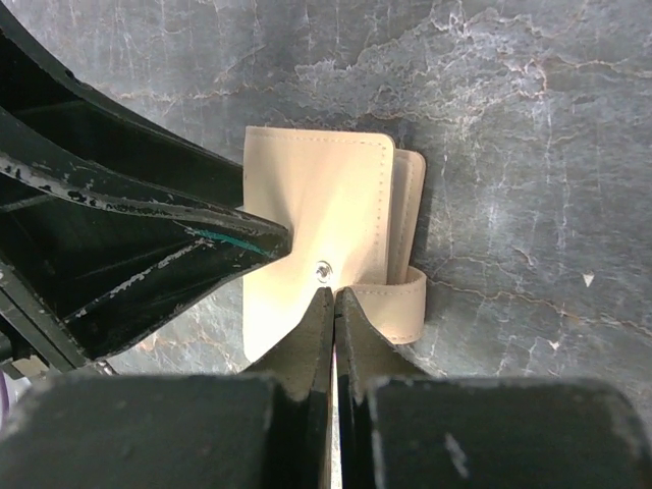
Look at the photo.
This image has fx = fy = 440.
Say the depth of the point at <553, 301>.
13.4 centimetres
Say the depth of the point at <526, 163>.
13.2 centimetres
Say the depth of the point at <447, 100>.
14.3 centimetres
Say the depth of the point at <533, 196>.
13.2 centimetres
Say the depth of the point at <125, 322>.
15.2 centimetres
